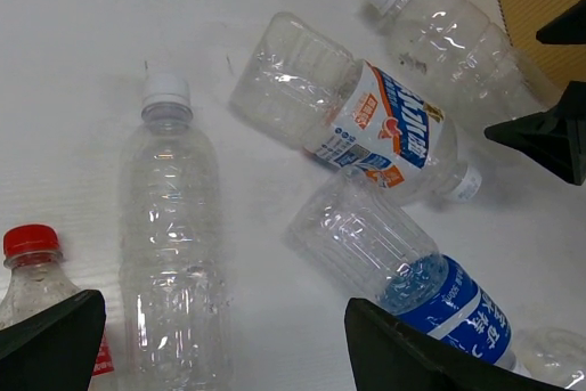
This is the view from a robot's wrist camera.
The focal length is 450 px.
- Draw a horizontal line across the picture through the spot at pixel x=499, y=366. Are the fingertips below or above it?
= above
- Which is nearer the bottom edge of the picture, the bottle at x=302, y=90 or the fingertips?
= the fingertips
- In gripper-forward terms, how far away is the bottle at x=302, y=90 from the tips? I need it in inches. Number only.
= 7.4
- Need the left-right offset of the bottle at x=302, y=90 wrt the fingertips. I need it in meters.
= right: 0.045
